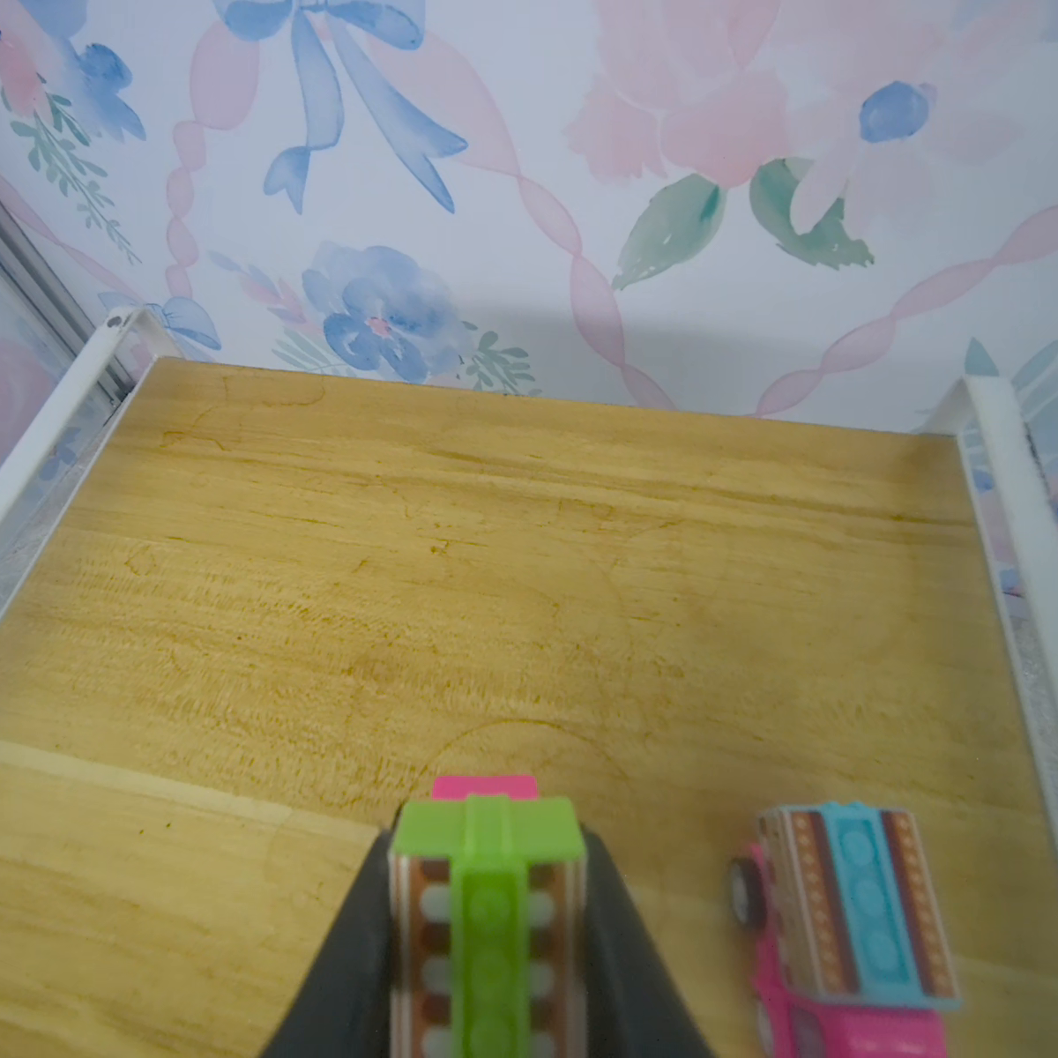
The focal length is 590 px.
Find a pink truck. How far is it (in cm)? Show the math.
Position in the image: (832, 897)
Edge pixels: (756, 954), (939, 916)
Apparent size = √((939 - 756)² + (954 - 916)²) = 187 px
Actual size ≈ 3.4 cm
Depth = focal length · actual size / apparent size = 590 · 3.4 / 187 = 10.7 cm
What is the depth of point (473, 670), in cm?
16.6
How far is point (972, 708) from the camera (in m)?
0.15
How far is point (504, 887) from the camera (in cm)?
6.5
